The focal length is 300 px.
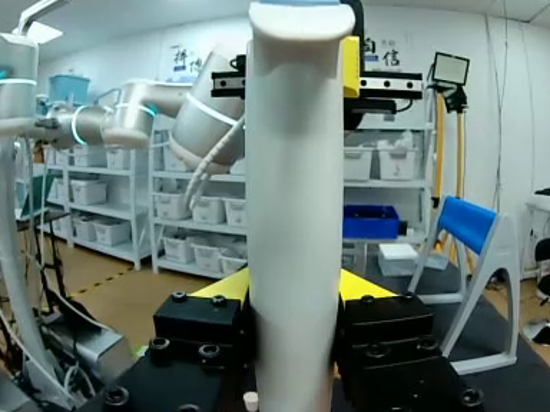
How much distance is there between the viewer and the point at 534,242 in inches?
85.45

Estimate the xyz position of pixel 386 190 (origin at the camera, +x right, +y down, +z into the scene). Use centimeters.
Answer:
(99.4, -11.9, 259.2)

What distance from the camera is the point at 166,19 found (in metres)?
2.758

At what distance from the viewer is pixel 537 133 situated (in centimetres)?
208.9

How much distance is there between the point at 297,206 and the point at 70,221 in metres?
3.883

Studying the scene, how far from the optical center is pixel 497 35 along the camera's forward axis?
2.039m

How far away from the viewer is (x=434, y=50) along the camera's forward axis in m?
2.260

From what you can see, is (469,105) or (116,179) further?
(116,179)

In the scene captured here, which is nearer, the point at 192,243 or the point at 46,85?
the point at 192,243

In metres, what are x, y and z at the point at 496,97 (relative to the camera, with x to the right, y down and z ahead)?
(2.093, -0.947, 2.160)

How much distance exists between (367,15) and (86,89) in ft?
11.187

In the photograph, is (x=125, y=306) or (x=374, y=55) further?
(x=374, y=55)

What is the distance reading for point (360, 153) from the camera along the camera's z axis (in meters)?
1.989

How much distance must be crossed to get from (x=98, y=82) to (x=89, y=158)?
1168 millimetres

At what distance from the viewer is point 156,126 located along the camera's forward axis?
2.524 metres

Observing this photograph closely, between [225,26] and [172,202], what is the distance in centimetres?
188.6

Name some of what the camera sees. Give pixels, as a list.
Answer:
- pipette (297, 185)

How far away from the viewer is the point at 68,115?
0.785 meters
